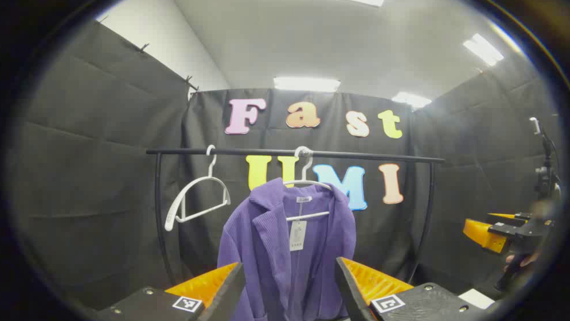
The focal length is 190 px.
The z-distance from the camera to the black clothes rail at [291, 152] is 19.5 inches.
The distance from the camera to the purple jacket at [285, 259] is 14.4 inches.
Comparing the spot at [410, 125] with the paper tag at [297, 235], the object at greater depth is the spot at [410, 125].
The paper tag at [297, 235] and the black clothes rail at [291, 152] sit about 10.1 inches from each other.
